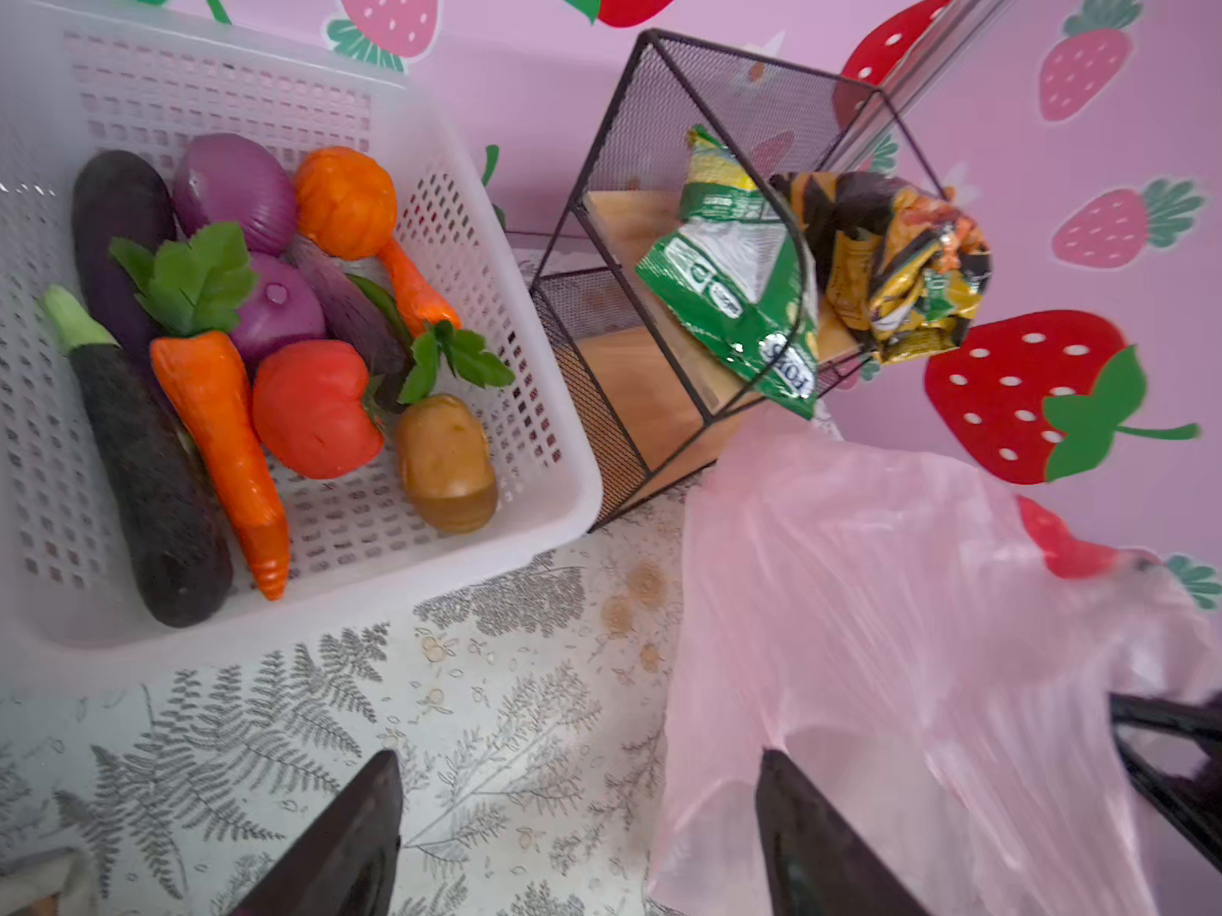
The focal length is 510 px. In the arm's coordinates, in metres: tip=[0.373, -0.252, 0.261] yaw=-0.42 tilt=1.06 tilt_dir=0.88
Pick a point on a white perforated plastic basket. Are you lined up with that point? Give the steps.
White perforated plastic basket: at (67, 637)
Going straight down, the gripper lands at: (379, 803)
Error right in the picture ≈ -0.131 m
Error up in the picture ≈ 0.048 m
Picture right, in the arm's axes = (cos(yaw), sin(yaw)) = (cos(-0.42), sin(-0.42)) = (0.913, -0.408)
Picture up, in the arm's axes = (-sin(yaw), cos(yaw)) = (0.408, 0.913)
Move = error right · picture right + error up · picture up = -0.131 · (0.913, -0.408) + 0.048 · (0.408, 0.913) = (-0.100, 0.097) m
New position = tip + move = (0.373, -0.252) + (-0.100, 0.097) = (0.273, -0.155) m
Length of the move = √((-0.100)² + 0.097²) = 0.139 m
Lined up (within 0.02 m)? 0.139 ≥ 0.02, so no
